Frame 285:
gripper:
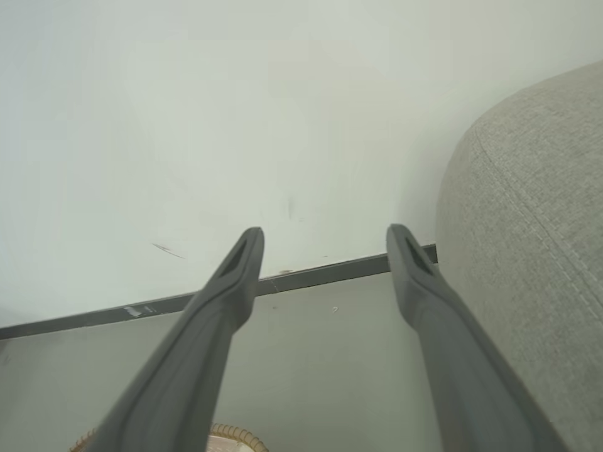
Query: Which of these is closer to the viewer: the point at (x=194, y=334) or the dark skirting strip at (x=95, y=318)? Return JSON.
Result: {"estimate": "point at (x=194, y=334)"}
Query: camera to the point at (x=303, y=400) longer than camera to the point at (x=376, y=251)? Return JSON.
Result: {"estimate": false}
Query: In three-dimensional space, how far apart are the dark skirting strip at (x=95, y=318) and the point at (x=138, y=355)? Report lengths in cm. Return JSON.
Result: {"estimate_cm": 20.5}
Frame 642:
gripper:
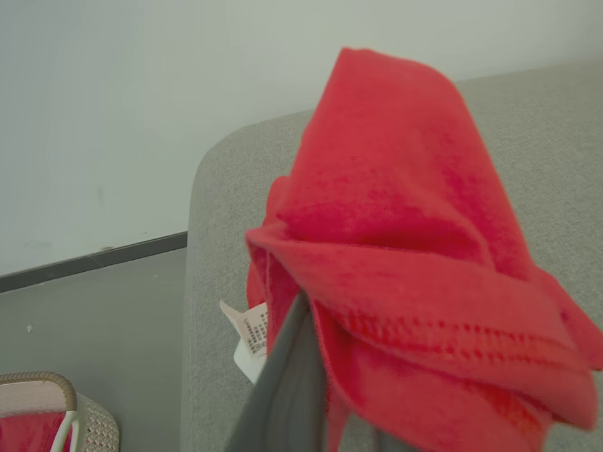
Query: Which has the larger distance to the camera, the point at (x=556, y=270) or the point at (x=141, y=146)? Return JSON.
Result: {"estimate": "point at (x=141, y=146)"}
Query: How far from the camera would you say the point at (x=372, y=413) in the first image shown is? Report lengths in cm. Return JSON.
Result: {"estimate_cm": 42.1}
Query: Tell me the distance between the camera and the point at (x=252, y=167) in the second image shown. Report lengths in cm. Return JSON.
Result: {"estimate_cm": 26.5}
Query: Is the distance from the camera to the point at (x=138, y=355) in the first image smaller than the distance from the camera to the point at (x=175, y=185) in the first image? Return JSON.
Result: {"estimate": false}
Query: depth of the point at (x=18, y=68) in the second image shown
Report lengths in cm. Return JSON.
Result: {"estimate_cm": 42.1}
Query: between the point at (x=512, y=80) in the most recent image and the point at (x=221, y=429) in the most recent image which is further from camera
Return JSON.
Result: {"estimate": "point at (x=512, y=80) in the most recent image"}
